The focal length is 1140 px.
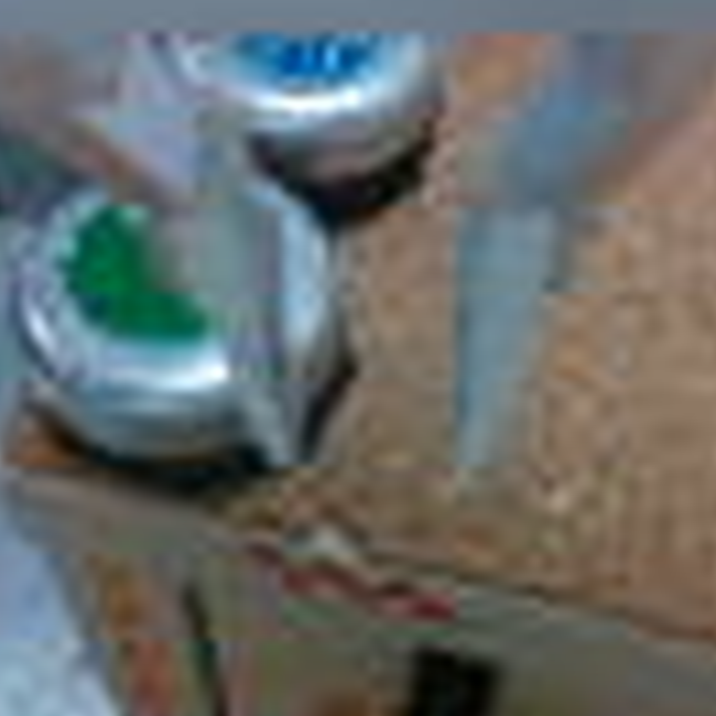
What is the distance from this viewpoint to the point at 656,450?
262 millimetres

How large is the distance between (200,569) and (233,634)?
5.0 cm

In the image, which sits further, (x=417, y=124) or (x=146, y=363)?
(x=417, y=124)

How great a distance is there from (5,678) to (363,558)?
0.50m

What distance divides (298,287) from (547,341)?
2.78 inches

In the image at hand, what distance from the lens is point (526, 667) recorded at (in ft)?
0.89

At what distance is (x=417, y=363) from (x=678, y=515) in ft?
0.23

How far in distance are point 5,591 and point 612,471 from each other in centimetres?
54.4

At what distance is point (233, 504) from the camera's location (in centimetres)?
25.3

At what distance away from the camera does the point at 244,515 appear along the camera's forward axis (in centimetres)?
25.1

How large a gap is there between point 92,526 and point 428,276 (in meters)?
0.10

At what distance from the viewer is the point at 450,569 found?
0.24m

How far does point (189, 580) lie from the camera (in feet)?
0.94

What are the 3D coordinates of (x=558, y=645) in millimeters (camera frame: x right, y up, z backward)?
(46, -66, -256)

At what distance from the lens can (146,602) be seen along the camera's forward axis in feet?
1.01

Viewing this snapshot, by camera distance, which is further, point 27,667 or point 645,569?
point 27,667

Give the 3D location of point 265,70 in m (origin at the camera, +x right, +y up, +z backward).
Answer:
(-0.022, 0.068, -0.275)

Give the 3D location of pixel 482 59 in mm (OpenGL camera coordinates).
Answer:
(37, 88, -339)

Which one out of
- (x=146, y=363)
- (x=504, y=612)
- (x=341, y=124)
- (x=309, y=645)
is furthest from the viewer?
(x=309, y=645)

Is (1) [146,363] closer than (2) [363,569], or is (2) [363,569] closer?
(1) [146,363]

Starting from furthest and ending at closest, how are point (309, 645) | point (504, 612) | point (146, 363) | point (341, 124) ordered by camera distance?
point (309, 645) → point (341, 124) → point (504, 612) → point (146, 363)

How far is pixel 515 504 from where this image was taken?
0.830 feet

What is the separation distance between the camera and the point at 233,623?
0.31 meters
